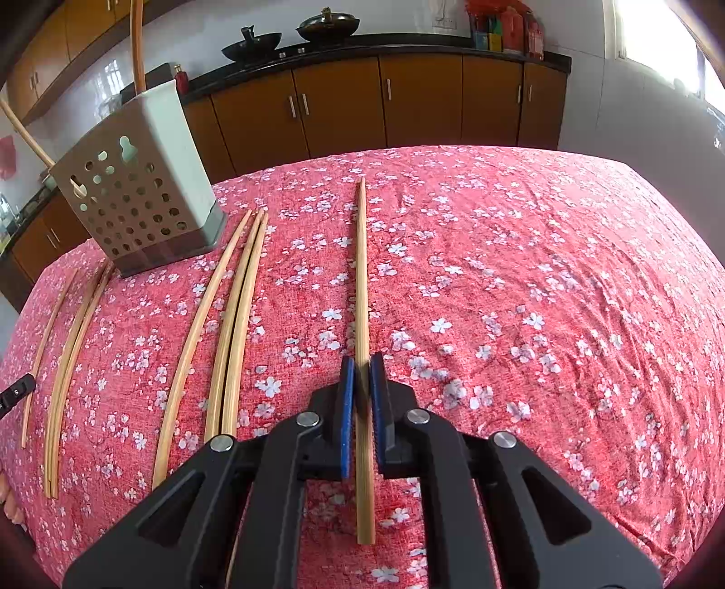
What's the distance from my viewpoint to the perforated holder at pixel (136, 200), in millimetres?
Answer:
154
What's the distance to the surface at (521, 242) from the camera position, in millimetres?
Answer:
178
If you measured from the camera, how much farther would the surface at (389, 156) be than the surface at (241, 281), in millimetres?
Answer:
110
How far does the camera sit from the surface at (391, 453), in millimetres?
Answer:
64
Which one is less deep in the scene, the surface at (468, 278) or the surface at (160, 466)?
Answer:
surface at (160, 466)
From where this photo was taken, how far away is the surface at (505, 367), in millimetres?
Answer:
120
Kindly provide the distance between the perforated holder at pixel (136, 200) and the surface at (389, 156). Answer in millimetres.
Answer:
254
